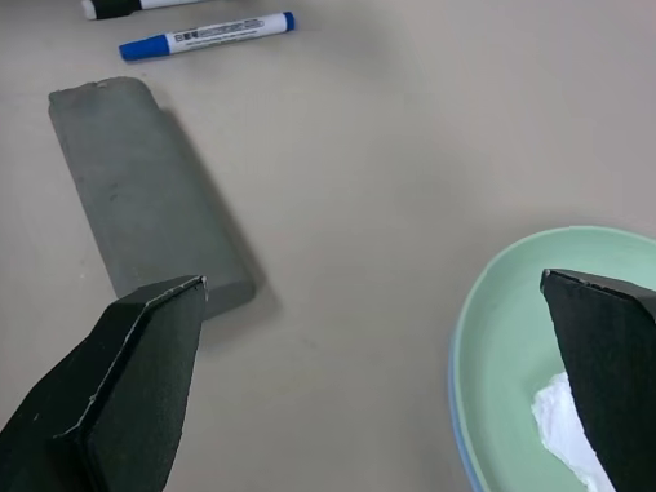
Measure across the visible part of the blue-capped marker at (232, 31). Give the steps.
True size ~ 11.5 cm
Opposite edges: (120, 53), (294, 20)
Apparent size = sqrt((294 - 120)**2 + (53 - 20)**2) = 177 px
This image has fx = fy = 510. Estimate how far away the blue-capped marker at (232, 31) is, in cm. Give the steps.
Depth = focal length * true size / apparent size = 510 * 11.5 / 177 = 33.1 cm
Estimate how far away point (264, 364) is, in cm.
21.7
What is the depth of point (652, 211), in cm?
29.7
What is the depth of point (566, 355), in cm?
9.3
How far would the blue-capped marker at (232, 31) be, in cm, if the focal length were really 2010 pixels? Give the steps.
Depth = focal length * true size / apparent size = 2010 * 11.5 / 177 = 130.6 cm
